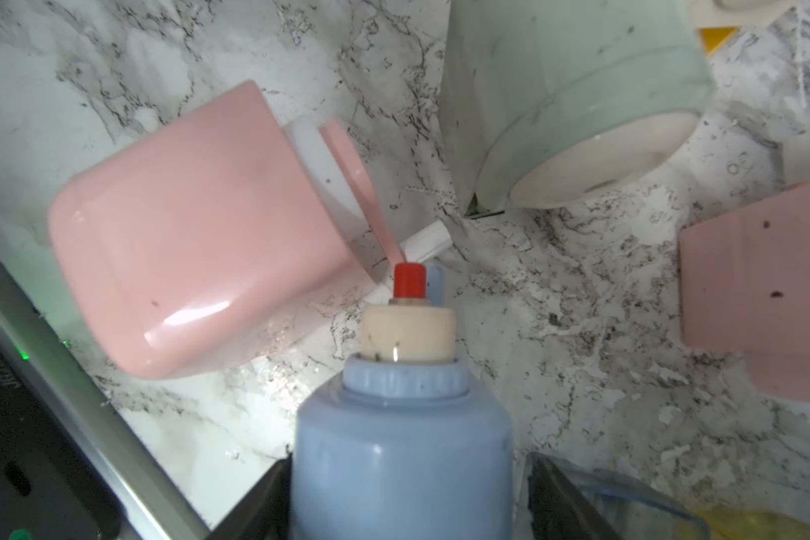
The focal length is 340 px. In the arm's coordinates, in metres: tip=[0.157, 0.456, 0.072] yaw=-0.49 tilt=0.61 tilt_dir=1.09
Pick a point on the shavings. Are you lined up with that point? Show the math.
Shavings: at (554, 319)
Where the gripper would land if lowered vertically: (416, 482)
Gap right in the image ~ 0.062 m
Gap up in the image ~ 0.047 m
Image right, in the arm's axes = (cos(yaw), sin(yaw)) = (cos(-0.49), sin(-0.49)) = (0.882, -0.471)
Image up, in the arm's axes = (-sin(yaw), cos(yaw)) = (0.471, 0.882)
Move = gap right * image right + gap up * image up = 0.062 * (0.882, -0.471) + 0.047 * (0.471, 0.882) = (0.077, 0.012) m
Goal = tip + move = (0.157, 0.456) + (0.077, 0.012) = (0.234, 0.468) m
Distance to move = sqrt(0.077**2 + 0.012**2) = 0.078 m
Lined up (within 0.02 m)? 0.078 >= 0.02, so no
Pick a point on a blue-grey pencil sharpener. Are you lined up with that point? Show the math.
Blue-grey pencil sharpener: at (404, 467)
Where the gripper would land if lowered vertically: (416, 482)
Gap right in the image ~ -0.002 m
Gap up in the image ~ 0.015 m
Image right, in the arm's axes = (cos(yaw), sin(yaw)) = (cos(-0.49), sin(-0.49)) = (0.882, -0.471)
Image up, in the arm's axes = (-sin(yaw), cos(yaw)) = (0.471, 0.882)
Move = gap right * image right + gap up * image up = -0.002 * (0.882, -0.471) + 0.015 * (0.471, 0.882) = (0.005, 0.014) m
Goal = tip + move = (0.157, 0.456) + (0.005, 0.014) = (0.162, 0.470) m
Distance to move = sqrt(0.005**2 + 0.014**2) = 0.015 m
Lined up (within 0.02 m)? 0.015 < 0.02, so yes
